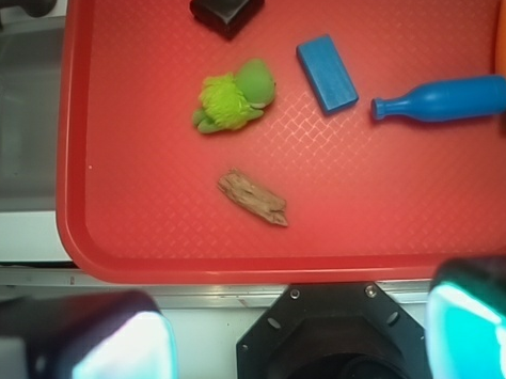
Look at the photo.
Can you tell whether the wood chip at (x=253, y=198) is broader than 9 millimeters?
Yep.

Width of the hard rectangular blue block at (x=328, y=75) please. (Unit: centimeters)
3

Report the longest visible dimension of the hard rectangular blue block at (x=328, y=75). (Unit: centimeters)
6

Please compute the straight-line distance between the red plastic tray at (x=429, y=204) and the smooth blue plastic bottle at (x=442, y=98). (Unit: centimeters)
8

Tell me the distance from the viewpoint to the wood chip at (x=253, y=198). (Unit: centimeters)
27

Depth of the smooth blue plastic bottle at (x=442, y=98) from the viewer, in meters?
0.27

